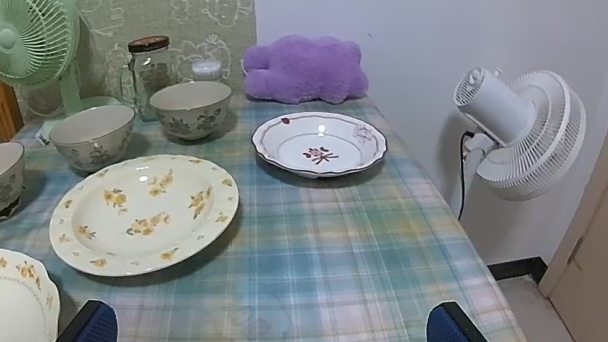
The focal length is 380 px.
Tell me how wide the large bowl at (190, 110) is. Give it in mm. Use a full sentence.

Width-wise, the large bowl at (190, 110) comes in at 102 millimetres.

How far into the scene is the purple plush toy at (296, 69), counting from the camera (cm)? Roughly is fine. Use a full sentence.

The purple plush toy at (296, 69) appears at a camera distance of 65 centimetres.

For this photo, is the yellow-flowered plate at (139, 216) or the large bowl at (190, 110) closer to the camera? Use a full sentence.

Checking the yellow-flowered plate at (139, 216) against the large bowl at (190, 110), the one with less depth is the yellow-flowered plate.

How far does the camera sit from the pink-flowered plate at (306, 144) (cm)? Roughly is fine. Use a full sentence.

In camera coordinates, the pink-flowered plate at (306, 144) has a depth of 53 centimetres.

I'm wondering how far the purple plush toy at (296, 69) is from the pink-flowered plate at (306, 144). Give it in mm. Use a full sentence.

The 3D distance between the pink-flowered plate at (306, 144) and the purple plush toy at (296, 69) comes to 192 millimetres.

